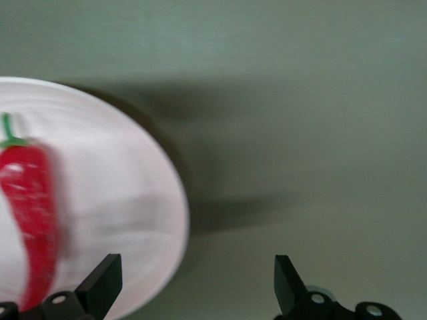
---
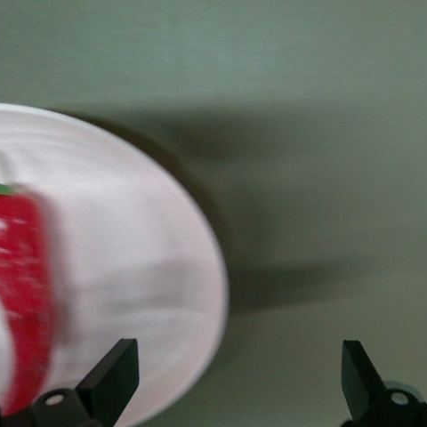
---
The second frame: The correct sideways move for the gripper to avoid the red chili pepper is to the right.
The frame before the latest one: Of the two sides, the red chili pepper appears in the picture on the left.
